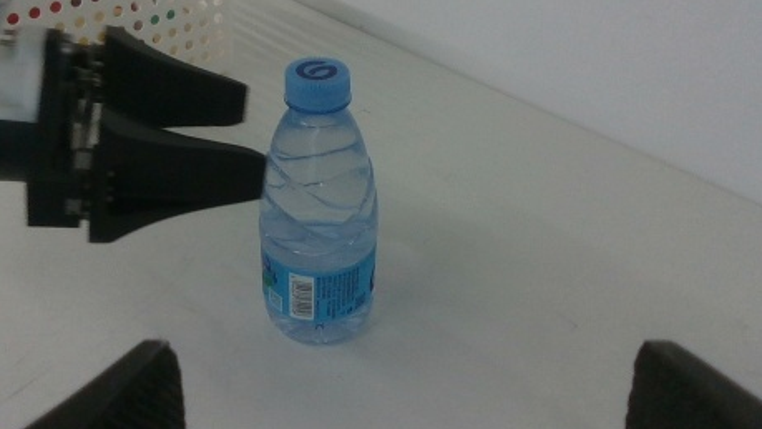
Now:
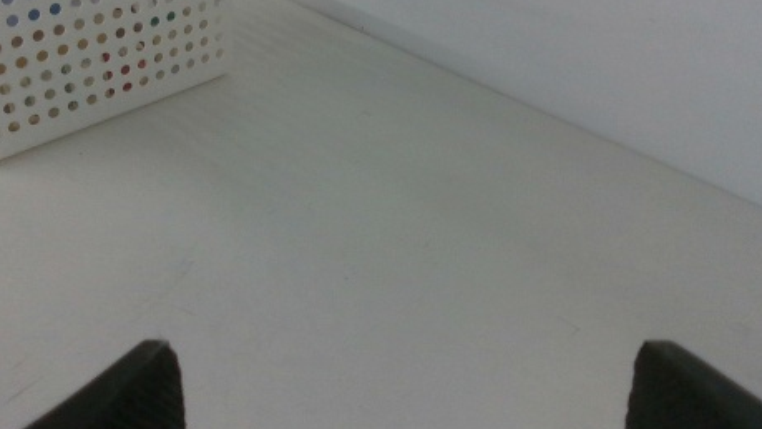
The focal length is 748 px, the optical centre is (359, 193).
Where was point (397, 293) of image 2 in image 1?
[397, 291]
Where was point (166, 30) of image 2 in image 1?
[166, 28]
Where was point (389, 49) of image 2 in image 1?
[388, 47]
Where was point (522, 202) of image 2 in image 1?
[522, 200]
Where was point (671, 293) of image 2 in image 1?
[671, 291]
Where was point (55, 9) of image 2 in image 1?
[55, 7]
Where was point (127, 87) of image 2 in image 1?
hidden
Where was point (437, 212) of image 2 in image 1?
[437, 210]
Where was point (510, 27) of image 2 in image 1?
[510, 25]
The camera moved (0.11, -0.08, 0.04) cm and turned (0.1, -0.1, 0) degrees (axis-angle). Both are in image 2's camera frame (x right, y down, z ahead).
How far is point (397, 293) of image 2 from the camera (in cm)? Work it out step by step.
In image 1: (397, 291)
Lens distortion: small
Corrected for the turn = (397, 291) rotated by (-0.1, 0.1, 0) degrees = (398, 292)
Shift in x = 398 - 397 = 1 px, too small to triangulate
Depth ≈ 47.2 cm
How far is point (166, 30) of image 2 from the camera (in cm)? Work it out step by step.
In image 1: (166, 28)
Lens distortion: small
Corrected for the turn = (166, 28) rotated by (-0.1, 0.1, 0) degrees = (167, 29)
Shift in x = 167 - 166 = 1 px, too small to triangulate
Depth ≈ 60.8 cm
